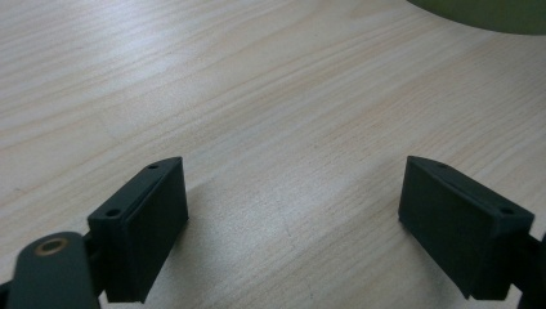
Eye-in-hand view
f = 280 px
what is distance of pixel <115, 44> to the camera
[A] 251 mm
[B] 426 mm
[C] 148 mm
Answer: [C] 148 mm
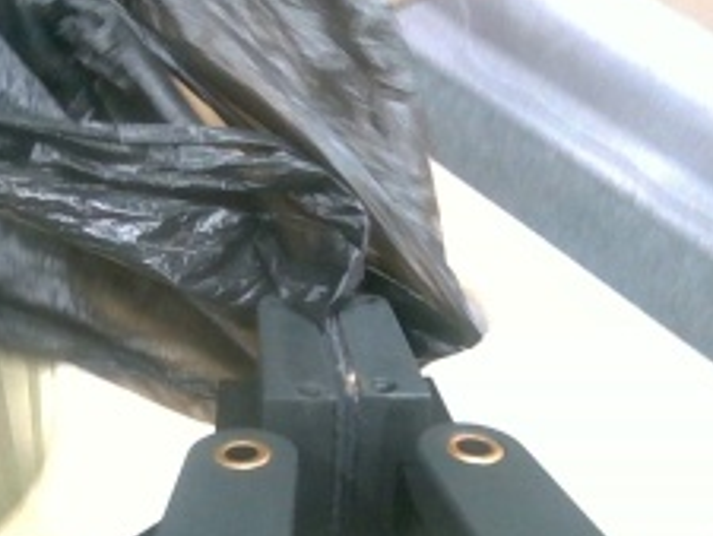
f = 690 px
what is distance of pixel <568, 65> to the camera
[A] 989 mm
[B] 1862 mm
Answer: [B] 1862 mm
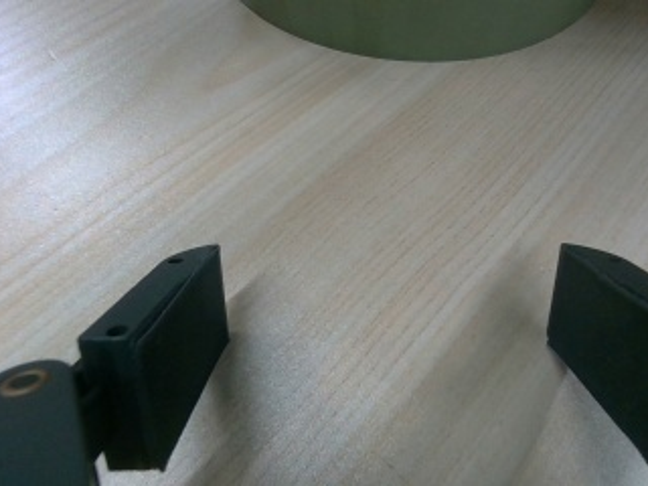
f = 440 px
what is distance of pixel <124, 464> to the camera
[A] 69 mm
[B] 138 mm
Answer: [A] 69 mm
